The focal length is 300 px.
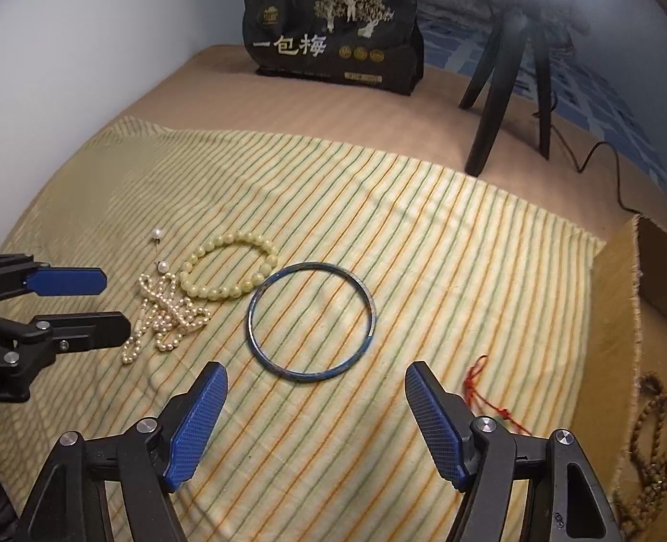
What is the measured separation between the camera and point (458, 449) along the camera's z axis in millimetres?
65

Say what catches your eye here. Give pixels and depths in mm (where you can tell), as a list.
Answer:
- black bag (336, 45): 276 mm
- blue bangle (312, 321)
- red cord (470, 384)
- bed (322, 122): 265 mm
- cardboard box (620, 314)
- tripod (504, 79): 170 mm

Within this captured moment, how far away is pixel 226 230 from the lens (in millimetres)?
198

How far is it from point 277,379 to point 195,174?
195 mm

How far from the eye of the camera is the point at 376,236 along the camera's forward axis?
0.187m

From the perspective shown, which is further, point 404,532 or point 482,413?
point 482,413

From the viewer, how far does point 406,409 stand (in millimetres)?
131

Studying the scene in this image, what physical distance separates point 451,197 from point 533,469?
0.184 meters

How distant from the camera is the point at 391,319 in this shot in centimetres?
15.6

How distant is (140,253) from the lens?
0.193 m

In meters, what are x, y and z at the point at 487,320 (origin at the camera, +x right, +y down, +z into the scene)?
(0.088, 0.027, 0.151)

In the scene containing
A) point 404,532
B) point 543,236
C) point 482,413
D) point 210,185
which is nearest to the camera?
point 404,532

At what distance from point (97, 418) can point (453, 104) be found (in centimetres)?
44.7

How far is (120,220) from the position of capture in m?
0.214

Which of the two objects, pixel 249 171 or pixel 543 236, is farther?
pixel 249 171

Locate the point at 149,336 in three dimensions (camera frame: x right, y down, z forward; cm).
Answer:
(-11.6, 4.0, 15.7)

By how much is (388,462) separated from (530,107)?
0.443 m

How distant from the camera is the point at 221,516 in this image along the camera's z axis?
0.103 m
